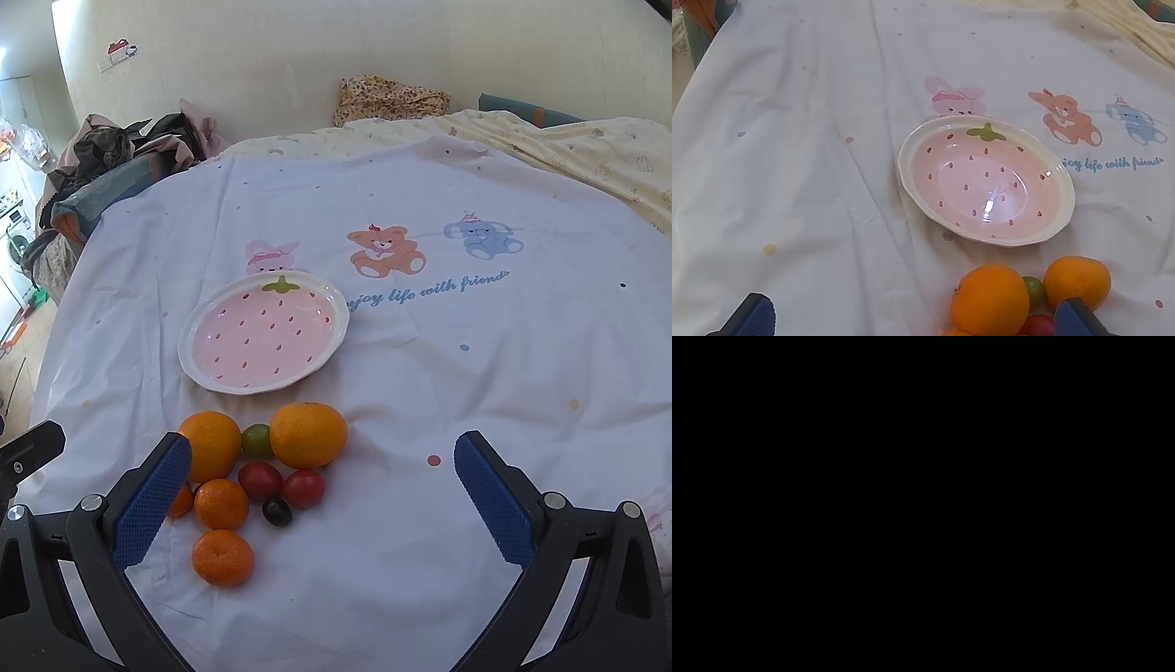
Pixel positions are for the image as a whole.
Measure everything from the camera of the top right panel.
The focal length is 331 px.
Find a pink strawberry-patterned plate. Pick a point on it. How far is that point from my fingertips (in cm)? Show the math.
Where the fingertips would meet: at (913, 290), depth: about 13.1 cm
Pink strawberry-patterned plate: at (1059, 186), depth: about 36.0 cm
Ahead = object depth - fingertip depth = 36.0 - 13.1 = 22.9 cm
Right of the fingertips: about 17.1 cm
Down from the fingertips: about -5.5 cm
Total distance = sqrt(ahead^2 + right^2 + down^2) = sqrt(22.9^2 + 17.1^2 + (-5.5)^2) = 29.1 cm
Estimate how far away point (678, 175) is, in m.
0.295
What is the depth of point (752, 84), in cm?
39.5
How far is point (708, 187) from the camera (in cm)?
29.0
